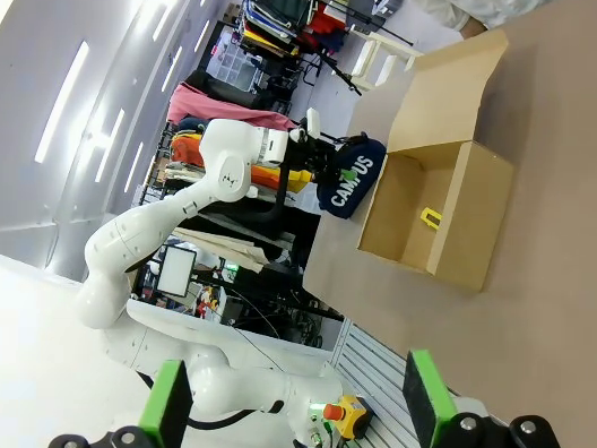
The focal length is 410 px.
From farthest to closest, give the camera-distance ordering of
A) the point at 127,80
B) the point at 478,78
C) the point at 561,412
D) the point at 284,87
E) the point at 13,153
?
the point at 284,87 → the point at 127,80 → the point at 13,153 → the point at 478,78 → the point at 561,412

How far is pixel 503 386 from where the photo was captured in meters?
0.413

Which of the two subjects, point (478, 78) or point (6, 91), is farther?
point (6, 91)

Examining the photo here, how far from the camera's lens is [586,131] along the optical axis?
39.9cm

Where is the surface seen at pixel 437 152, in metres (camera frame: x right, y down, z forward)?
(0.215, -0.113, 0.609)

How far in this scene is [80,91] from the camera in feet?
10.917

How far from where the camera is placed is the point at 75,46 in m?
2.822

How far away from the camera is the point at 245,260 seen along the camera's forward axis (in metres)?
2.088

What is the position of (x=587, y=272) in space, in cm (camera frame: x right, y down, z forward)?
(30.5, 4.6, 35.6)

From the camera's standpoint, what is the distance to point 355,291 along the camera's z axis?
846mm

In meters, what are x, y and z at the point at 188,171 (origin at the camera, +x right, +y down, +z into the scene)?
(-0.566, -0.274, 2.058)

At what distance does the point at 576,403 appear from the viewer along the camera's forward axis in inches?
12.32

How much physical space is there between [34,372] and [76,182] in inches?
120.73

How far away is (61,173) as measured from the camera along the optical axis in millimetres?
3537

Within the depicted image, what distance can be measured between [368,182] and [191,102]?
1500mm

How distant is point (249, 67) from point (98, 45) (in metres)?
2.976

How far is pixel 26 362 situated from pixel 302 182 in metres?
1.633

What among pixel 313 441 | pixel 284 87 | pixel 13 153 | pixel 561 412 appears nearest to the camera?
pixel 561 412

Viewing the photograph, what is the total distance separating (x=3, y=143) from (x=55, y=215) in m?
1.640

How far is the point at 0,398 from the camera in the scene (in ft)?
4.482

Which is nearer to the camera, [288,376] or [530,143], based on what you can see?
[530,143]

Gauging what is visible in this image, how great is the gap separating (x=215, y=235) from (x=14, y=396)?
1.299 m
